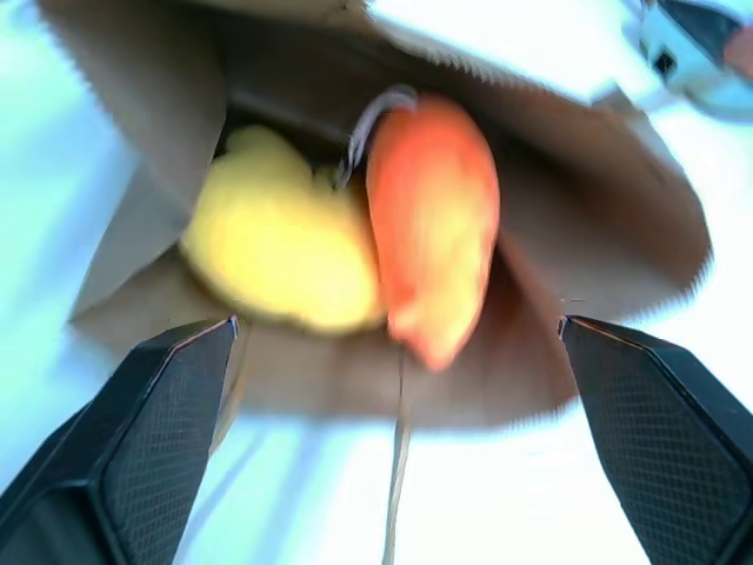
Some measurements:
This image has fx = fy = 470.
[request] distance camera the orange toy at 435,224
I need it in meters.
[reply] 0.158 meters
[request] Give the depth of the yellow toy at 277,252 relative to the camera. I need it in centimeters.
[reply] 16.5 centimeters
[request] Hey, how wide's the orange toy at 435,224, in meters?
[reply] 0.044 meters
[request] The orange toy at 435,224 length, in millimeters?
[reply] 99 millimeters
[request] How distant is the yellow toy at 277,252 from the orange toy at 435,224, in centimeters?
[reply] 5.7 centimeters
